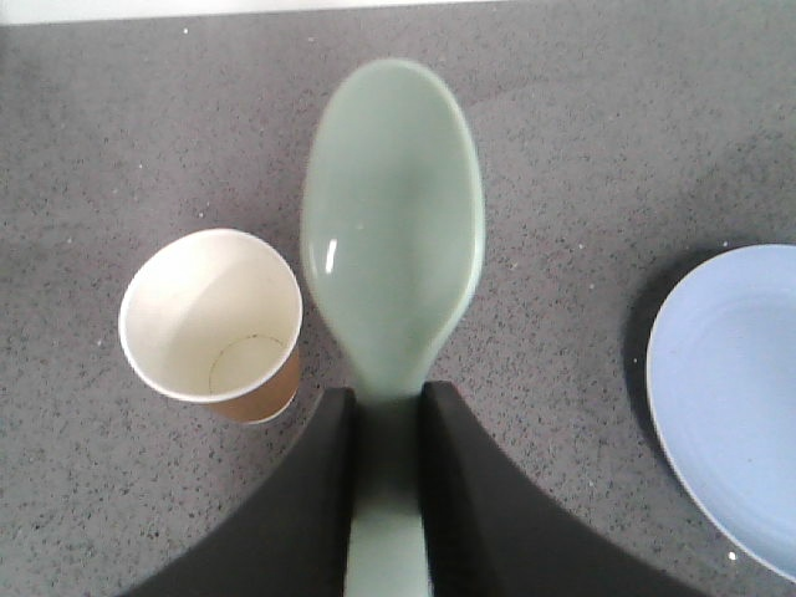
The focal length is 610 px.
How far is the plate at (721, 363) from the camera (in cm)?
40.4
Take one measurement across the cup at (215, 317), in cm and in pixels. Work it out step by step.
Actual size ≈ 9.0 cm
Endpoints: (128, 286), (297, 347)
Apparent size = sqrt((297 - 128)^2 + (347 - 286)^2) = 180 px
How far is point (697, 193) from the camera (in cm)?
49.0
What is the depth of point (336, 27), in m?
0.558
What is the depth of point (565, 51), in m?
0.553
